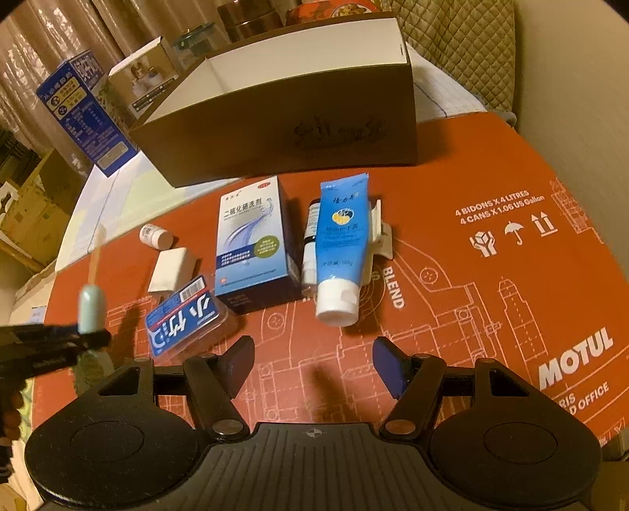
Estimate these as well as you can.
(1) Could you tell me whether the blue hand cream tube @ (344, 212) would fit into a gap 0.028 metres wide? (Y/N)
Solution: N
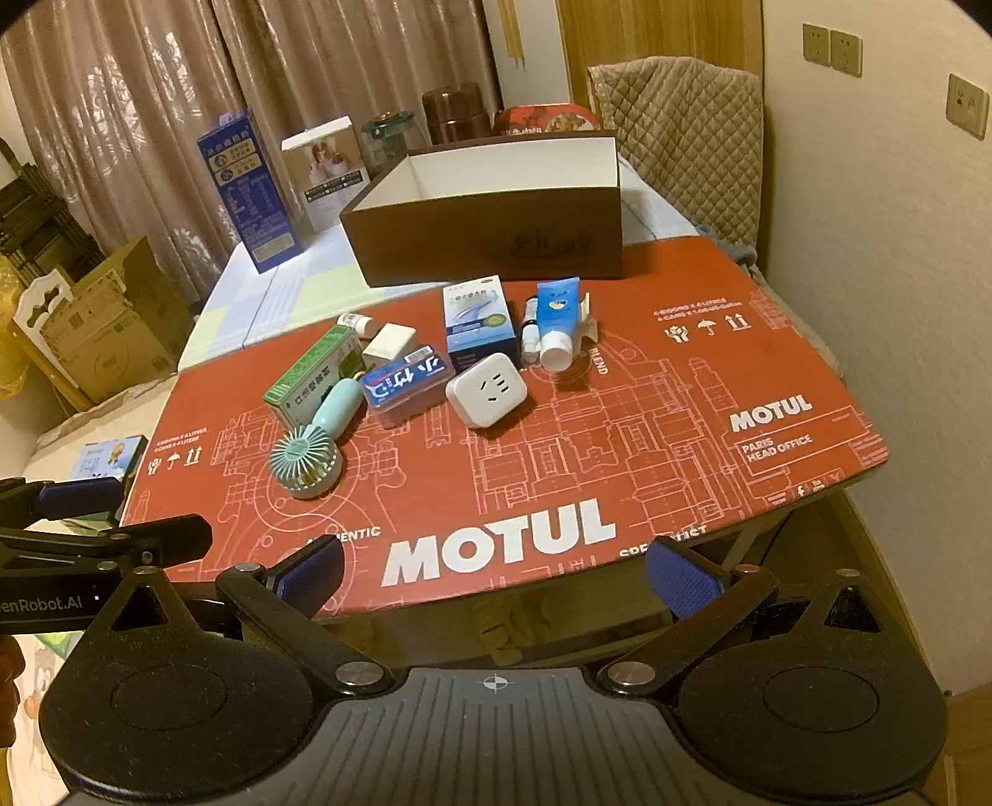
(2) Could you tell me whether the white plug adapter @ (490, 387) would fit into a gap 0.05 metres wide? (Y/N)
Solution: N
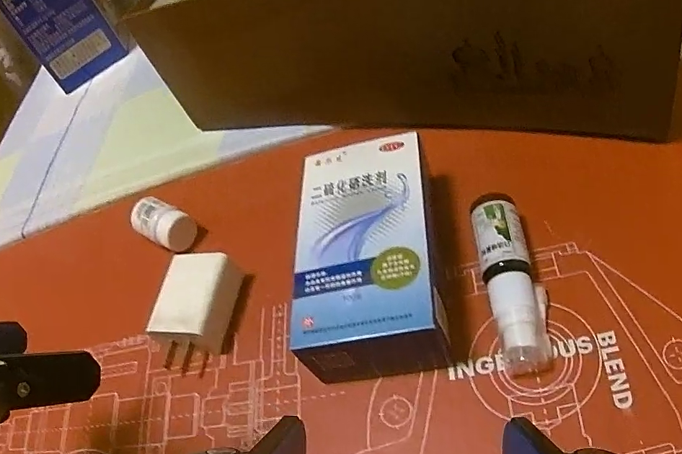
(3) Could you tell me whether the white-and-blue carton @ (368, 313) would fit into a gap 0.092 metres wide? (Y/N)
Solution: Y
